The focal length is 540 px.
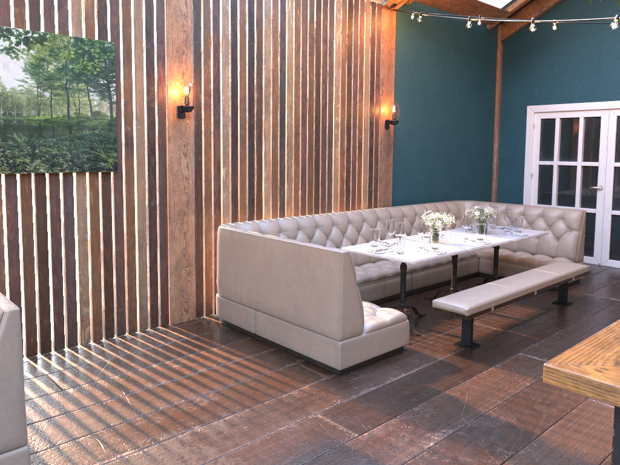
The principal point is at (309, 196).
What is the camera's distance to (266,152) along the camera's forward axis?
525 centimetres

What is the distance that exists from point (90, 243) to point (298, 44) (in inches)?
110

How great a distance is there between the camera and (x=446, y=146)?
24.3 ft

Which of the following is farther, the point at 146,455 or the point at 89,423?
the point at 89,423

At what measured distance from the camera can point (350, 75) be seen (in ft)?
19.6

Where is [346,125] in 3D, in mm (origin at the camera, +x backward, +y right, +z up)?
(-5996, 403, 798)

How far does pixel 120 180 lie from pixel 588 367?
3.73 metres

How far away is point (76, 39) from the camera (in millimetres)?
3926

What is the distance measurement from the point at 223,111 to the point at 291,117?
82cm

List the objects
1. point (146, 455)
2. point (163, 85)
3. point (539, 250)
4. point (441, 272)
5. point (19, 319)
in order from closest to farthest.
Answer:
point (19, 319)
point (146, 455)
point (163, 85)
point (441, 272)
point (539, 250)

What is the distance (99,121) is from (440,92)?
4.67 meters

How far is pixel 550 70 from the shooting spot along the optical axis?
301 inches

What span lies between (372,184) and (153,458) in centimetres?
425

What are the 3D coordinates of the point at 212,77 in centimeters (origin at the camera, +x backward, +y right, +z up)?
(-481, -88, 107)

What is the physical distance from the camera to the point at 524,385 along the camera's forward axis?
351cm

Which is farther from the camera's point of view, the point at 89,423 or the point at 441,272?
the point at 441,272

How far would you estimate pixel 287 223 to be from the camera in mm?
5235

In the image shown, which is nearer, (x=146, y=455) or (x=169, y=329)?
(x=146, y=455)

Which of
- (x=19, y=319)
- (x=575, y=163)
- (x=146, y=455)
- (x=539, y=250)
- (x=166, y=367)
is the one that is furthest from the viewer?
(x=575, y=163)

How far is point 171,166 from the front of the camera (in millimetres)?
4573

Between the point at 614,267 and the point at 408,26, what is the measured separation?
4.21 metres

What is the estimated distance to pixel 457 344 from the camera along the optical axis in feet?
13.9

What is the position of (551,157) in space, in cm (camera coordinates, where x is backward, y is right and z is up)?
(-775, 349, 57)
